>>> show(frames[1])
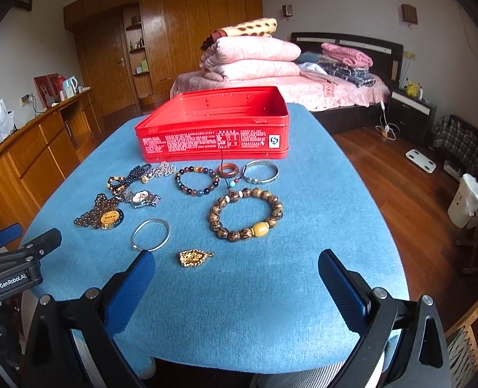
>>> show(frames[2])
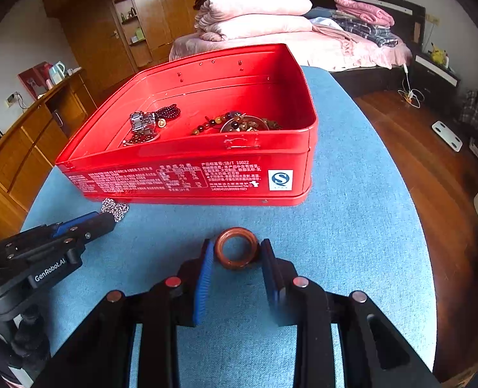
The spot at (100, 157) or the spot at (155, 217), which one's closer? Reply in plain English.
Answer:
In the comparison between the spot at (155, 217) and the spot at (100, 157), the closer to the camera is the spot at (100, 157).
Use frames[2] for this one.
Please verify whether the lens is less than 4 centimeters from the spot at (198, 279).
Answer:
no
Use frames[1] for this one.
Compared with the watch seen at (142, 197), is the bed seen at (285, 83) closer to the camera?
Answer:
no
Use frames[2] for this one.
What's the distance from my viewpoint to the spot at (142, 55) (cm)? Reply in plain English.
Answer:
From the lens, the spot at (142, 55) is about 240.9 centimeters away.
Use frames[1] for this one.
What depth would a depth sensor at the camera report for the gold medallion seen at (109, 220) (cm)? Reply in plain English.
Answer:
Looking through the camera, the gold medallion seen at (109, 220) is about 21.4 centimeters away.
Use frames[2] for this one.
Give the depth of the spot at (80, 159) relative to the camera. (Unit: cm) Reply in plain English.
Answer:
The picture puts the spot at (80, 159) at a depth of 12.5 centimeters.
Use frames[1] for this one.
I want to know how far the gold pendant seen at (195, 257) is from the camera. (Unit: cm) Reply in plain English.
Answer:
The camera is separated from the gold pendant seen at (195, 257) by 17.2 centimeters.
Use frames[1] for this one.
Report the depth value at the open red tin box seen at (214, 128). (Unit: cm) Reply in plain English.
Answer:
The distance between the camera and the open red tin box seen at (214, 128) comes out to 26.9 centimeters.
